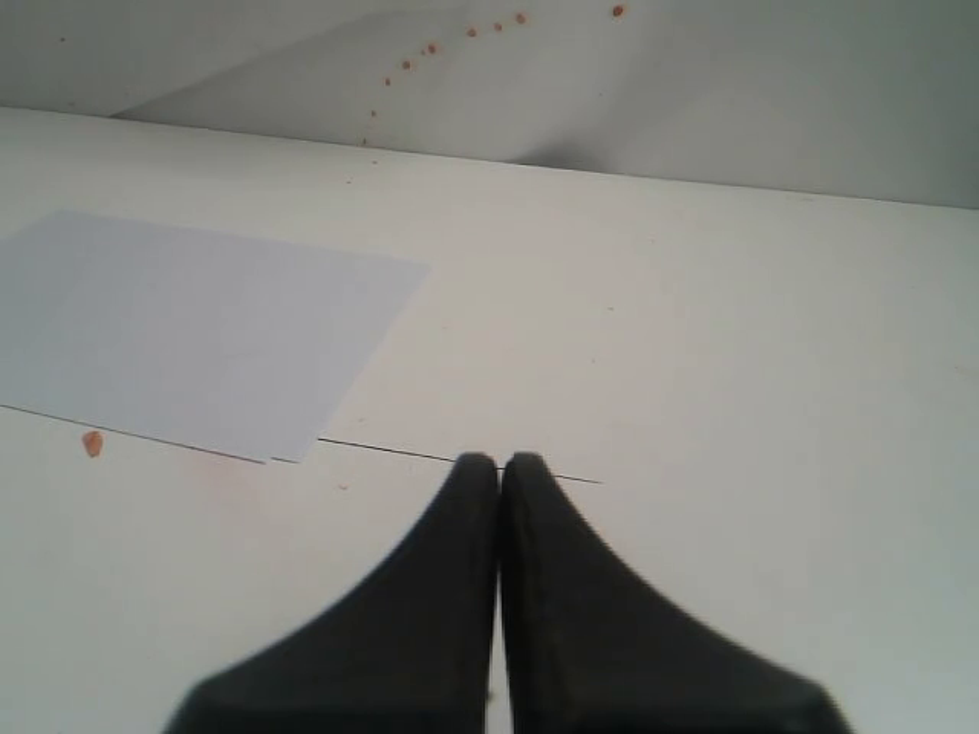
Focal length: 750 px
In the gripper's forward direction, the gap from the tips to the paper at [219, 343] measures 12.9 in.
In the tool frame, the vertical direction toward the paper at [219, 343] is down.
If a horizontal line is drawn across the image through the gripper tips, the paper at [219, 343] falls above it.
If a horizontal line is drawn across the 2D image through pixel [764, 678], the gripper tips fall above it.
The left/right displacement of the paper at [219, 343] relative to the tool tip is 6.3 in left.
